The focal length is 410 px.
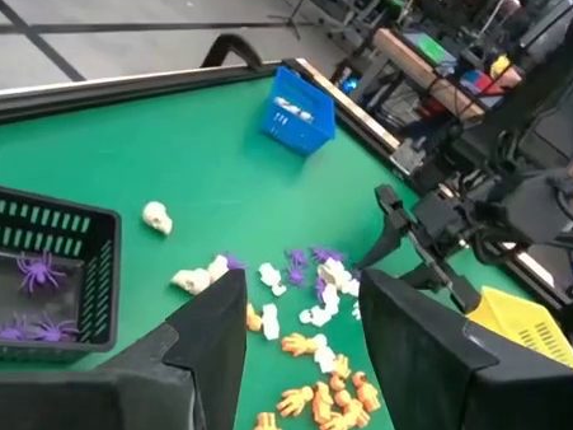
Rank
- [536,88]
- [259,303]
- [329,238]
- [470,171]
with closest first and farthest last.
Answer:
[259,303] → [329,238] → [536,88] → [470,171]

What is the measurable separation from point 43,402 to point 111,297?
0.819 ft

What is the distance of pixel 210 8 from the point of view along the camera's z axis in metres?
3.121

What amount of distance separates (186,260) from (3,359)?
6.85 inches

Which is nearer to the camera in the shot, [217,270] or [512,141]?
[217,270]

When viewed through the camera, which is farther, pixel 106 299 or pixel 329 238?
pixel 329 238

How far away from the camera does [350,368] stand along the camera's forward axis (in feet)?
1.376

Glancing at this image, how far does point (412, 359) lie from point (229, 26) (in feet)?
11.113

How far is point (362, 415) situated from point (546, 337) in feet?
1.283

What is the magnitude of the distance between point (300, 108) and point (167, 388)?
2.349 feet

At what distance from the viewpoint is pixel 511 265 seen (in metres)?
0.804

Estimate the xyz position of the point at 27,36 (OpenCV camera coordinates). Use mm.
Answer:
(-1137, -783, 1735)

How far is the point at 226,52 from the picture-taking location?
0.737 meters

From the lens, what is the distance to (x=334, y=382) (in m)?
0.385

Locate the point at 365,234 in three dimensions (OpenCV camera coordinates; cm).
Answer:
(11.4, 2.9, 61.0)

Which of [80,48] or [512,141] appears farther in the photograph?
[80,48]

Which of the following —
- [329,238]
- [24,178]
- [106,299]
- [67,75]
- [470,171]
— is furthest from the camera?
[67,75]

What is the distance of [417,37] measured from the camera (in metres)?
2.156

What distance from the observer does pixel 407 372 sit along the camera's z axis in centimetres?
7.9

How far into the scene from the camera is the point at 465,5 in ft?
11.752

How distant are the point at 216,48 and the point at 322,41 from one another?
3.744m

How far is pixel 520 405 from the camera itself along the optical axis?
0.050 meters

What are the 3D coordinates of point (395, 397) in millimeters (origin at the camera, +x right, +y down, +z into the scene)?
(22, 38, 85)
